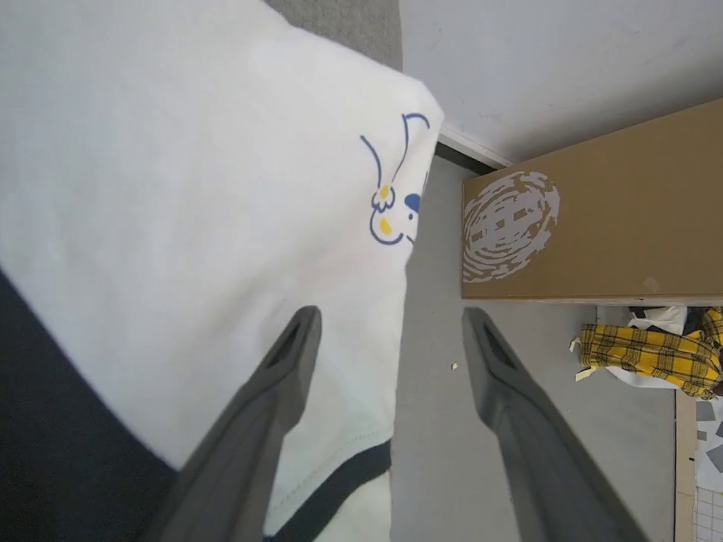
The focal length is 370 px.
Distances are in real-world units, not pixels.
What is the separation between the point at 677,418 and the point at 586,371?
87.0cm

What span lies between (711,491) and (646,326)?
114.5 centimetres

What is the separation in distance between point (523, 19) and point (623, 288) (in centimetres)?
37.6

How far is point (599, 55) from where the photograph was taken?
443 millimetres

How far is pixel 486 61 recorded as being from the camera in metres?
0.480

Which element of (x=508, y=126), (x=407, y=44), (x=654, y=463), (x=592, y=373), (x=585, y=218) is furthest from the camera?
(x=654, y=463)

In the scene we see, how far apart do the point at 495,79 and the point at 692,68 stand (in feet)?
0.852

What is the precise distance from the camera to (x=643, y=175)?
1.607 ft

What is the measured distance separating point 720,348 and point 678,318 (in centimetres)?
11.5

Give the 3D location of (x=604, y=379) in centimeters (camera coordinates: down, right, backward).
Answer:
(32.9, 73.0, -105.6)

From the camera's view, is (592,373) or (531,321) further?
(592,373)

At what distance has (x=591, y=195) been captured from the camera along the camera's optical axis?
546 mm

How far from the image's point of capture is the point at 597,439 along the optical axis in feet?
3.323

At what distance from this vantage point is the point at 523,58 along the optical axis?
46.8 cm

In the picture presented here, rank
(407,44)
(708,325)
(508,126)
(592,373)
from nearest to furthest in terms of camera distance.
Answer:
(407,44)
(508,126)
(708,325)
(592,373)

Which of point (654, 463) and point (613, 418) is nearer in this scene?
point (613, 418)

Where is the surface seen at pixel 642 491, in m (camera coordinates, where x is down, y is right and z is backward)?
(0.757, 0.960, -1.169)

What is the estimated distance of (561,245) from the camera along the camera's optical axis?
57.7cm

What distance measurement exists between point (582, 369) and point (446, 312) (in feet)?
1.850

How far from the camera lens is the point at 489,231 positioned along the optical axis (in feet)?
2.285

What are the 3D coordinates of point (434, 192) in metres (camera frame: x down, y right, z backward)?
(-0.156, 0.144, -0.725)

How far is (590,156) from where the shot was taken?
553 mm

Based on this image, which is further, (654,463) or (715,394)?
(654,463)
